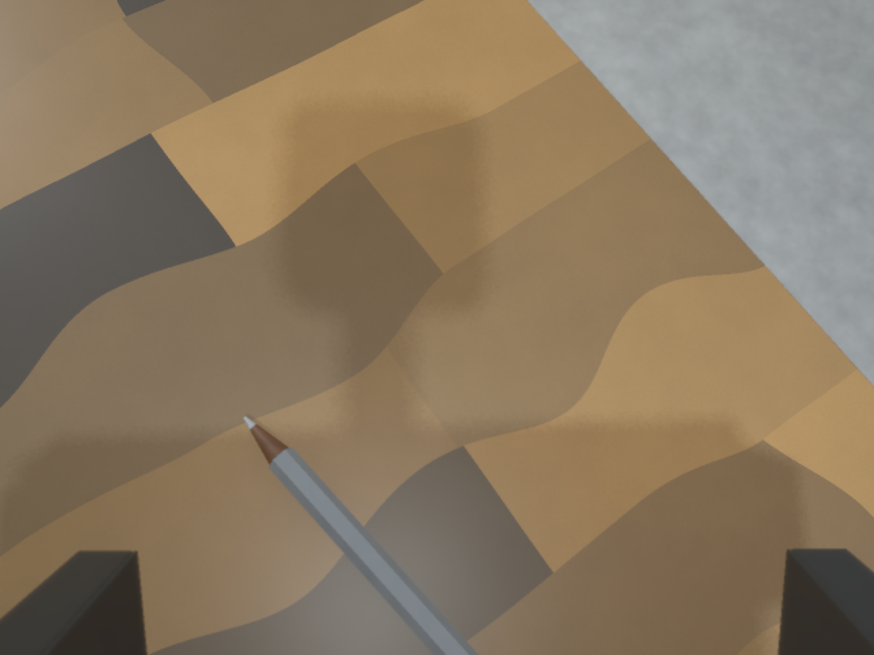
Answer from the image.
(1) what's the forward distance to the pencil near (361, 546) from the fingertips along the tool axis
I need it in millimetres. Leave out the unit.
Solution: 79
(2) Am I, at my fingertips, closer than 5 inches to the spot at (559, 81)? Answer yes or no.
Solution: no
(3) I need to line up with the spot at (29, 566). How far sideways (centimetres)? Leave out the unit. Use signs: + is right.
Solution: -11.8
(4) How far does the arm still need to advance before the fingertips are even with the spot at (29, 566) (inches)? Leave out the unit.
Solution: 2.9
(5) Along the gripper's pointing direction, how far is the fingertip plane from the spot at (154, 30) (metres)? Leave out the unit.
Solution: 0.173
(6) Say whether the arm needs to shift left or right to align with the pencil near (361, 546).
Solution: left
